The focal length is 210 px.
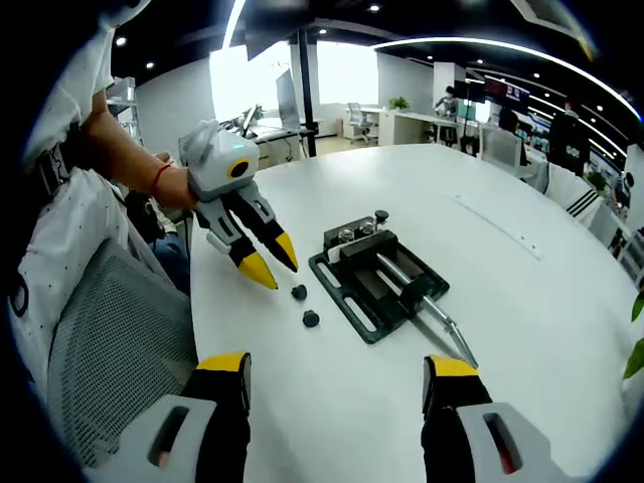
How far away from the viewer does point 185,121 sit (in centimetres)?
293.3

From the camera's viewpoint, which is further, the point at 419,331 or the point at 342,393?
the point at 419,331

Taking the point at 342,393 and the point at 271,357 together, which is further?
the point at 271,357

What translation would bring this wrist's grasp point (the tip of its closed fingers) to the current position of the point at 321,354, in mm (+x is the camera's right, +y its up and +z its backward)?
(-14, -44, -78)

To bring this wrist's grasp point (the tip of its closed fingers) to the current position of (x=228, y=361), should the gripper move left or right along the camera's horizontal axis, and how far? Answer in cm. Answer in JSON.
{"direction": "left", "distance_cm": 7.4}

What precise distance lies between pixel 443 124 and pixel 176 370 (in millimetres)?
4390

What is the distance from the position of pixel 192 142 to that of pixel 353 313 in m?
0.252

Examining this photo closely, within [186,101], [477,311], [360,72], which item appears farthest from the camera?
[360,72]

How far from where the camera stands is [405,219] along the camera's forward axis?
15.22 inches

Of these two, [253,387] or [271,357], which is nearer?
[253,387]

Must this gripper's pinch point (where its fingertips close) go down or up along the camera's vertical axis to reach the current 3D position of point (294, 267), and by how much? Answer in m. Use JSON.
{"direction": "up", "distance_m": 0.044}

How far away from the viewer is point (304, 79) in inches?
29.07

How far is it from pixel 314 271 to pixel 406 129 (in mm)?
4595

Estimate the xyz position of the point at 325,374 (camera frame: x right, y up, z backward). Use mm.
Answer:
(-5, -121, -187)

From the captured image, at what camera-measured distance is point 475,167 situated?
0.696 metres

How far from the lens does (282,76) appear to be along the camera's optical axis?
2.186 ft

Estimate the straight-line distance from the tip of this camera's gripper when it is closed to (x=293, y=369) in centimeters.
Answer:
9.7

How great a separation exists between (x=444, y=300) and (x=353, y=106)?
518.0 cm

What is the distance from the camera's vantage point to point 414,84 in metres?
4.223

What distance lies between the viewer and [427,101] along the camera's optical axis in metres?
4.583

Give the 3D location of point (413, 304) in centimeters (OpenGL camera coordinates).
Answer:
(8.7, -5.5, -20.9)

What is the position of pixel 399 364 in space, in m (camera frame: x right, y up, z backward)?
(0.071, -0.115, -0.189)

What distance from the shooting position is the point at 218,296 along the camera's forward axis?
0.263 m

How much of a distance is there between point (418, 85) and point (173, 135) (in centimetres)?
628.9

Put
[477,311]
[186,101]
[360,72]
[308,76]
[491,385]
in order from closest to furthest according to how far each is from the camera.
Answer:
1. [491,385]
2. [477,311]
3. [308,76]
4. [186,101]
5. [360,72]

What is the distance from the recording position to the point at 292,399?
0.166 metres

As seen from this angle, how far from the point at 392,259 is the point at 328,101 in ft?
17.426
